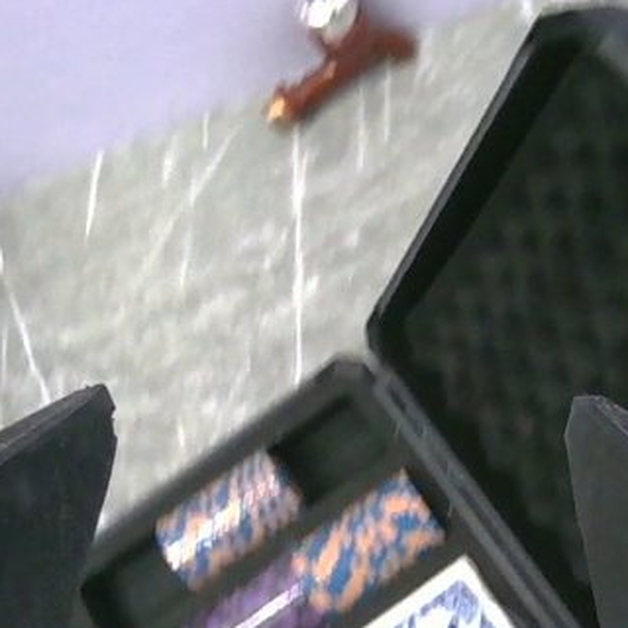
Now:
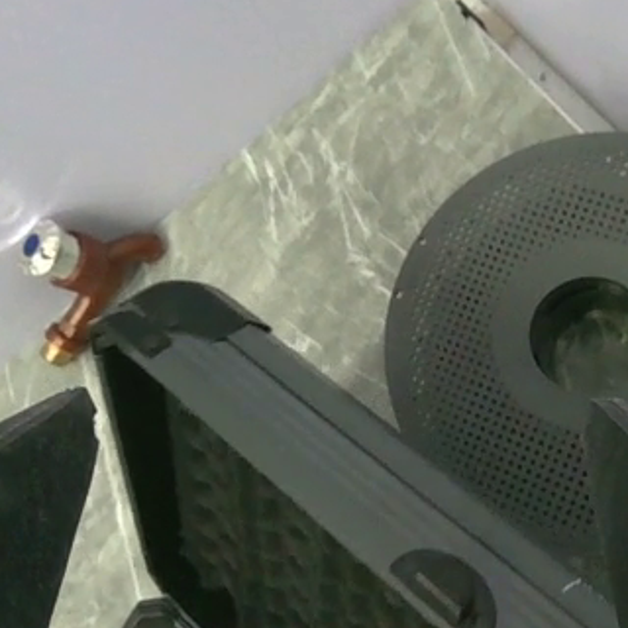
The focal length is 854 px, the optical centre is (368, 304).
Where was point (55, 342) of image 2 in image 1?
[279, 103]
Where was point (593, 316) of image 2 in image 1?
out of view
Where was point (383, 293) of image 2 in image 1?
out of view
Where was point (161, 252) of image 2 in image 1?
[410, 56]
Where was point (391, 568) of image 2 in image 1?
out of view
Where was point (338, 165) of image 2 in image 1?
hidden
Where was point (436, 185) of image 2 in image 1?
out of view
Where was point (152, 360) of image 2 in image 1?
[624, 56]
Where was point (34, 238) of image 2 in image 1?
out of view
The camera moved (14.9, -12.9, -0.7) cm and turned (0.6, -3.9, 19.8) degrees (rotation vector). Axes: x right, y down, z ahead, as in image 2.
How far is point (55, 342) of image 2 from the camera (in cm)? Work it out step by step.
In image 1: (279, 103)
Lens distortion: small
With the camera's turn undone = (279, 103) rotated by (-0.6, 3.9, -19.8) degrees = (276, 145)
Shift in x = 276 − 55 = 221 px
Pixels from centre = 276 − 368 = -92 px
Depth = (focal length × move right − pixels from centre × move ahead) / shift = (854 × 14.9 − (-92) × (-0.7)) / 221 = (12724.6 − 64.4) / 221 = 12660.2 / 221 = 57.3 cm
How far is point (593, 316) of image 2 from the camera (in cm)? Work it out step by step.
In image 1: out of view, so can't triangulate
Estimated depth ≈ 45.8 cm
